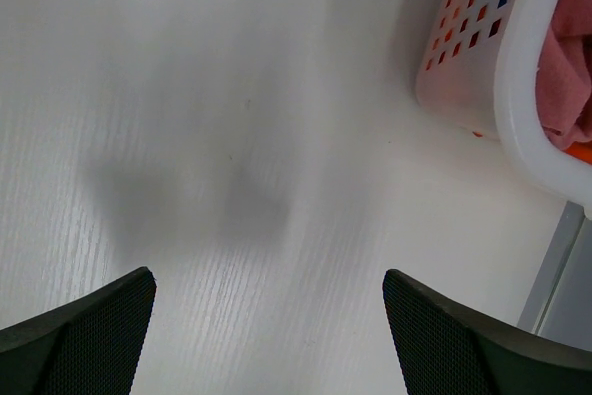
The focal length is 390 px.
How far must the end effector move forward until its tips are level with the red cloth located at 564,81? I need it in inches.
1.4 in
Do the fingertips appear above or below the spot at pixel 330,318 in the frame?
above
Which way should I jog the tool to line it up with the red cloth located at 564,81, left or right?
right
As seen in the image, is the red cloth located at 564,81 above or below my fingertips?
above
